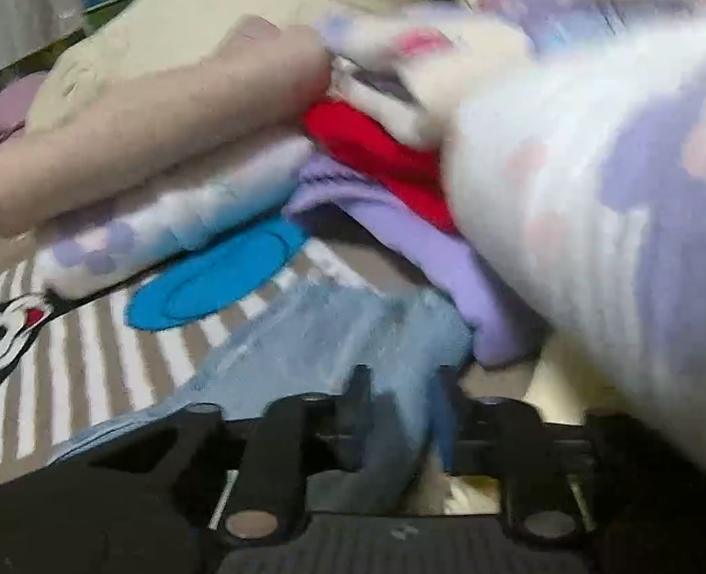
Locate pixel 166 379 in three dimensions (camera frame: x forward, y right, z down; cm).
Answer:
(20.0, -7.8, 3.9)

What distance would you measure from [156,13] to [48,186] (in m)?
0.58

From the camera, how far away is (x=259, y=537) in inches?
2.23

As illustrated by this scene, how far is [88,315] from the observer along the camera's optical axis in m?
0.26

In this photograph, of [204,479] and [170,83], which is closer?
[204,479]

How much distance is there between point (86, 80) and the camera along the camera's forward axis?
0.74 metres

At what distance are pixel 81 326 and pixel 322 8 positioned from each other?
53.5cm

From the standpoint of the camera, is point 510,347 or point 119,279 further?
point 119,279

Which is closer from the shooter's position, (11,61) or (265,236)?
(265,236)

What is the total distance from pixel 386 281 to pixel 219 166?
12.4 cm

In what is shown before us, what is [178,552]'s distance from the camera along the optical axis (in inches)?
2.03

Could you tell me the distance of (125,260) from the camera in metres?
0.27

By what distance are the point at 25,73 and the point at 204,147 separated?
144.5 centimetres

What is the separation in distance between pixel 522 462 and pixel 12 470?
0.673 feet

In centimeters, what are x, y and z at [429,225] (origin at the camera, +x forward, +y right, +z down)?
(19.6, 3.0, -2.4)

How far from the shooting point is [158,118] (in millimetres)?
242

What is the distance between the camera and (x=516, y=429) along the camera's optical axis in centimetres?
8.4

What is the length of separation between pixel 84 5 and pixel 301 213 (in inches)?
56.93

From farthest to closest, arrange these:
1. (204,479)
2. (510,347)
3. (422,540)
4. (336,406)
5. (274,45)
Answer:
(274,45) > (510,347) > (336,406) > (204,479) > (422,540)

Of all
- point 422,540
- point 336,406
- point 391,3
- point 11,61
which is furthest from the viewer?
point 11,61

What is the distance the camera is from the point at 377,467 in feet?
0.41

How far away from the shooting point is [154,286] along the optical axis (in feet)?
0.88

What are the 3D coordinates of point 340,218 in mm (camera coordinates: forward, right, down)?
(276, -7, -37)
